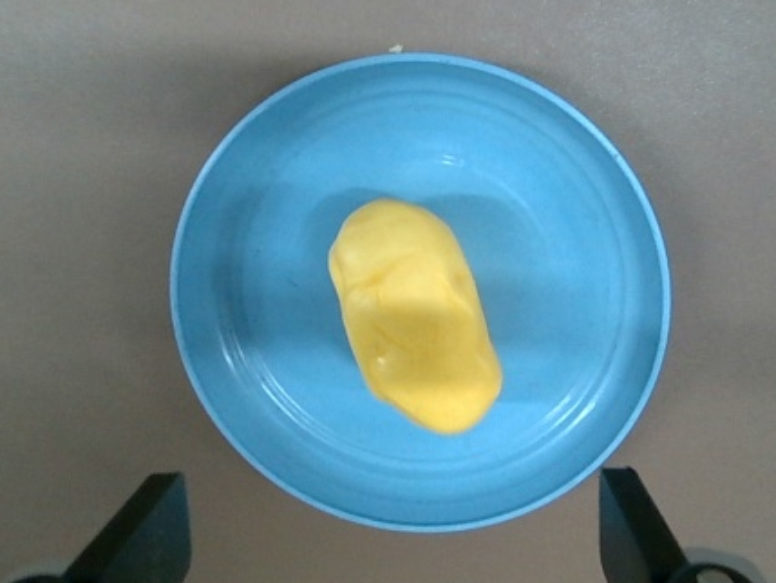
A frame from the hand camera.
the smooth blue plate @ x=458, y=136 in-plane gripper correction (metres) = right 0.02 and up 0.08
wrist cam up-down from the gripper's centerline to the lumpy yellow potato (metres) = up 0.03
end effector approach distance the smooth blue plate (metres) = 0.12
